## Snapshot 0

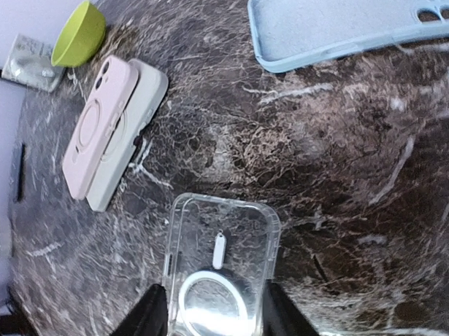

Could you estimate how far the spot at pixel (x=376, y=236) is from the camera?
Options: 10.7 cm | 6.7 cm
10.7 cm
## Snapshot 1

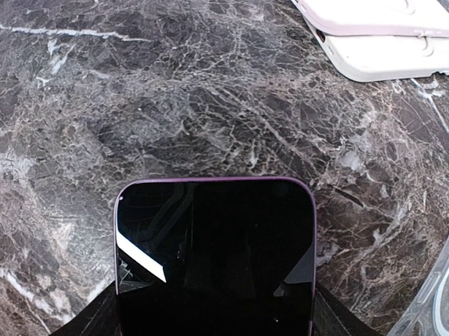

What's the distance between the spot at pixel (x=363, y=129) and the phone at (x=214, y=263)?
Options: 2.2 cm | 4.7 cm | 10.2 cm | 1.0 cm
10.2 cm
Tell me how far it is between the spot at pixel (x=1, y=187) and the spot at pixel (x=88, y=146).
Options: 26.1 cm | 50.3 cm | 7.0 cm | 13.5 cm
7.0 cm
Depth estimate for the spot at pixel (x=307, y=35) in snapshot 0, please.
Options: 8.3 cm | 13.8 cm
13.8 cm
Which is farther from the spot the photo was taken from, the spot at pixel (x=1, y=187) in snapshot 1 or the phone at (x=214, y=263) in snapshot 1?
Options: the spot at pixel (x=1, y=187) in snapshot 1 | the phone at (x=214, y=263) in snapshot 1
the spot at pixel (x=1, y=187) in snapshot 1
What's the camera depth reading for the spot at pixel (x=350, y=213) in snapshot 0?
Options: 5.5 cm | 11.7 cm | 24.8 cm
11.7 cm
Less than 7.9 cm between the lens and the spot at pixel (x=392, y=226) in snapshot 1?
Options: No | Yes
No
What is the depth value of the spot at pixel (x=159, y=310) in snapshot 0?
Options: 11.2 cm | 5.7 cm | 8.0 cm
8.0 cm
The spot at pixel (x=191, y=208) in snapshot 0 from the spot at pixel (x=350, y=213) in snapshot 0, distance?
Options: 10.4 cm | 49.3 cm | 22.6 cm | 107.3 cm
10.4 cm
